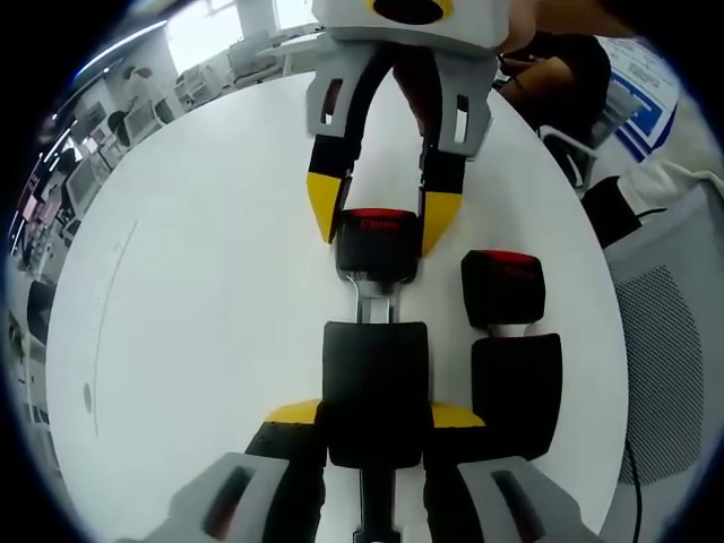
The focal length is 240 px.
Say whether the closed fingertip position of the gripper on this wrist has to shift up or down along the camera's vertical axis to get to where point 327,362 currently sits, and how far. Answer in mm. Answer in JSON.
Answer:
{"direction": "up", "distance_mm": 26}

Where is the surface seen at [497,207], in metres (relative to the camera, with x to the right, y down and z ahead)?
(0.110, -0.072, 0.180)

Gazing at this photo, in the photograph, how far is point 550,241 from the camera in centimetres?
16.8

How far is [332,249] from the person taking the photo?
16.4 centimetres

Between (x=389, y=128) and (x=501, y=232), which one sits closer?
(x=501, y=232)

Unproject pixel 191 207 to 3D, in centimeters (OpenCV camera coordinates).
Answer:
(-18.8, -8.7, 19.1)

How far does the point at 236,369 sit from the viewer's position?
0.132 meters

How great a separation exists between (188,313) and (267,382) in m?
0.089

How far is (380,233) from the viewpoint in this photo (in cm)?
13.8

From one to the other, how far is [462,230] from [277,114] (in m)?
0.302

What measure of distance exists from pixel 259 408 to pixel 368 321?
0.287ft

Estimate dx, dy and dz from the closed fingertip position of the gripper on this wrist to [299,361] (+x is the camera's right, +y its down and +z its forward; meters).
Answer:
(-0.046, -0.016, 0.020)

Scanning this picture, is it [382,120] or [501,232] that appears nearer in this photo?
[501,232]

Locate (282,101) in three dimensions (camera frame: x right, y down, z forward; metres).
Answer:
(-0.144, -0.307, 0.281)

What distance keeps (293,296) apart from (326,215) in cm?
5.6

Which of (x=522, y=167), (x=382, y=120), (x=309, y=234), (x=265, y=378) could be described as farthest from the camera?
(x=382, y=120)

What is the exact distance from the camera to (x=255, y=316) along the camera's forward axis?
0.146 meters

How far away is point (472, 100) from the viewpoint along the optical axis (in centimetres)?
8.8

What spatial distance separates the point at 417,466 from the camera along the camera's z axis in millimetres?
110

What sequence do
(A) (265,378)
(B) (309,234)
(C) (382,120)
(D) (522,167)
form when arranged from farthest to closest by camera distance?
(C) (382,120), (D) (522,167), (B) (309,234), (A) (265,378)

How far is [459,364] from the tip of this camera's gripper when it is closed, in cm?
5.5

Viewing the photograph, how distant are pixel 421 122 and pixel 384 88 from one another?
0.896 ft

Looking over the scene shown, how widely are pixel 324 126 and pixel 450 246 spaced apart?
0.116m

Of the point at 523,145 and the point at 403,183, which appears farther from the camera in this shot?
the point at 523,145

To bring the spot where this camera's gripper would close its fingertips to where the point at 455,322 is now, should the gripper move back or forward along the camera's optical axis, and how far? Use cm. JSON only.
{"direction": "forward", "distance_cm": 2.7}

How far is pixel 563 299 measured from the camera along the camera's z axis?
0.147m

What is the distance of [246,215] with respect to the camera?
0.180 meters
